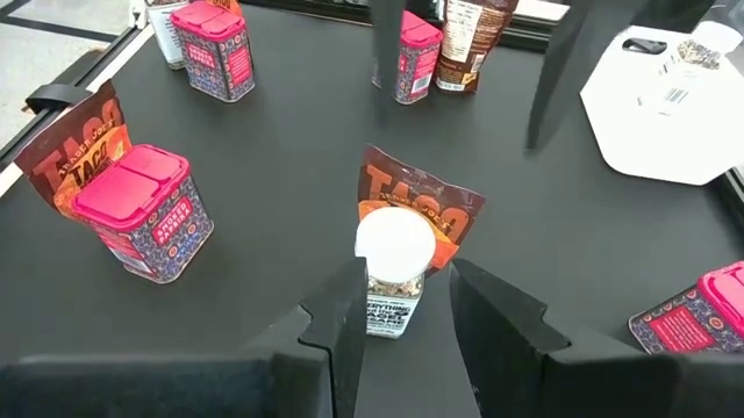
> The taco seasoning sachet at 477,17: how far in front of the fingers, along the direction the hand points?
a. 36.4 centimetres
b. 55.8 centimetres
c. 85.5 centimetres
a
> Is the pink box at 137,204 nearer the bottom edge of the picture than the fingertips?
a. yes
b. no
b
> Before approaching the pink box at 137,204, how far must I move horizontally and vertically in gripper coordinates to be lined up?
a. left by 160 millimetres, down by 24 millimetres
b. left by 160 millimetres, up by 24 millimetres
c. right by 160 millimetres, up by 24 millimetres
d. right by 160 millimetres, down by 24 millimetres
a
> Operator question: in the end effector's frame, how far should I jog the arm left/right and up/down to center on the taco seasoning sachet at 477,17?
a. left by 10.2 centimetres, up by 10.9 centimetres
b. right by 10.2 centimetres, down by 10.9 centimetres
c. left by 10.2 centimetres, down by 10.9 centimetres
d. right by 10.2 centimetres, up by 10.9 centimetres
d
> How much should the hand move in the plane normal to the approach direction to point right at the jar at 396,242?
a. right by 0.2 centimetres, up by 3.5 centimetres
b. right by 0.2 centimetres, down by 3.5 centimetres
b
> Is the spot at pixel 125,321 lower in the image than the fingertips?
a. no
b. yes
b
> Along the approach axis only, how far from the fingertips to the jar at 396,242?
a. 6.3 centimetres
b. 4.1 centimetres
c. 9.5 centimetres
c
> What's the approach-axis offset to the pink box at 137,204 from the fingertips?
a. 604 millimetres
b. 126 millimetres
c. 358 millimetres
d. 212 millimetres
b
